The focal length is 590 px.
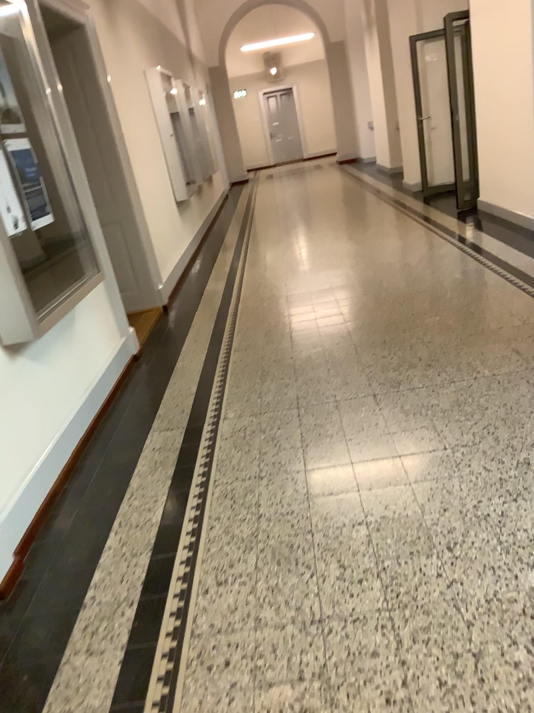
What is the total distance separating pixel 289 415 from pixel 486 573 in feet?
4.58

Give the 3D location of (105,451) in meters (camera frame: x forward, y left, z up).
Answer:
(3.05, 0.83, -0.50)

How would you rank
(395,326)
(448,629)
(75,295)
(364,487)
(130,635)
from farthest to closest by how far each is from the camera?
1. (395,326)
2. (75,295)
3. (364,487)
4. (130,635)
5. (448,629)

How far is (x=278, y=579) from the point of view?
1.97 m

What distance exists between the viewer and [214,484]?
2.58 meters

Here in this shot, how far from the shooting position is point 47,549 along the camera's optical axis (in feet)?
7.71

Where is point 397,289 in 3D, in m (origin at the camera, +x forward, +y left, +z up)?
(4.67, -1.02, 0.51)

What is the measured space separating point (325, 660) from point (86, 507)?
1350 millimetres

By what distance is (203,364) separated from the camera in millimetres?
3965

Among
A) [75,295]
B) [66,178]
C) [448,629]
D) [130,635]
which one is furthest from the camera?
[66,178]

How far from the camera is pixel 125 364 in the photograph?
4.15 meters

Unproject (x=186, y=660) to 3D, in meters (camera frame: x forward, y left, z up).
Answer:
(1.74, 0.24, -0.89)

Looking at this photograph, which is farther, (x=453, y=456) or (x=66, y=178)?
(x=66, y=178)

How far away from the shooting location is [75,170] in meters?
3.38

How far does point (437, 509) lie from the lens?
2.15m

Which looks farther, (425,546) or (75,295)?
(75,295)

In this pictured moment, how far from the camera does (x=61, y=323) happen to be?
9.79 ft

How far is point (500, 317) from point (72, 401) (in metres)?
2.62

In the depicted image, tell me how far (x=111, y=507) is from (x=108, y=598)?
22.8 inches

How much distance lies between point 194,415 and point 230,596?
4.70 feet

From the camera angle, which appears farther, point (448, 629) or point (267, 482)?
point (267, 482)

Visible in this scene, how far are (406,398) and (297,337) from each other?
4.05 feet

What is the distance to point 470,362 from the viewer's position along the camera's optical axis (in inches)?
127
